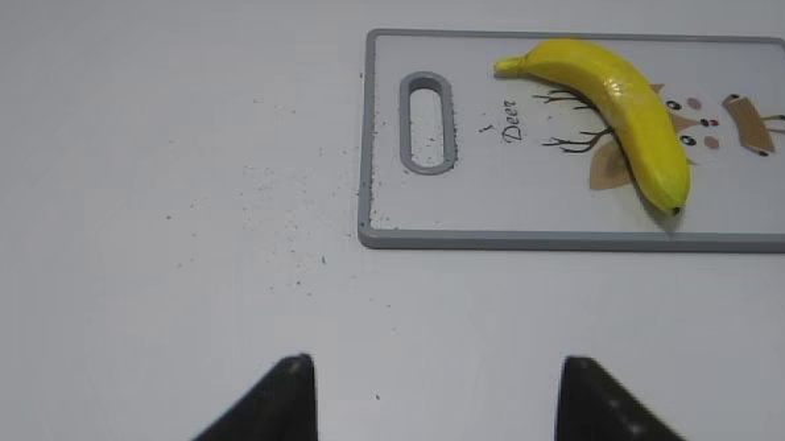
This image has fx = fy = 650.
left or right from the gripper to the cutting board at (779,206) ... right
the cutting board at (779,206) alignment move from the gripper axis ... right 0.232 m / down 0.064 m
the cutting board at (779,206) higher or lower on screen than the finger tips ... higher
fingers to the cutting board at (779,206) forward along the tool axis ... 0.315 m
